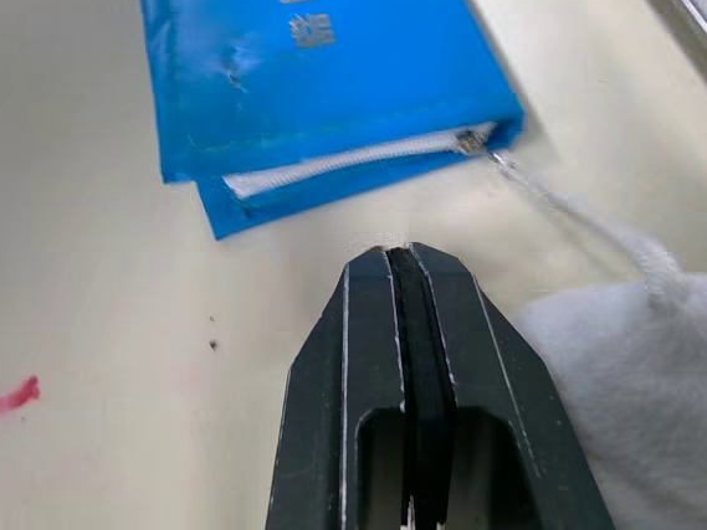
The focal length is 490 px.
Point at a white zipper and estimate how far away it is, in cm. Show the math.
Position in the image: (464, 139)
Edges: (229, 187), (489, 136)
Span in the image = √((489 − 229)² + (187 − 136)²) = 265 px
True span ≈ 6.4 cm
Distance from the camera = focal length × true span / span in the image = 490 × 6.4 / 265 = 11.8 cm
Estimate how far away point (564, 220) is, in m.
0.118
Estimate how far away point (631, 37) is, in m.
0.141
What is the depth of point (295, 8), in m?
0.117
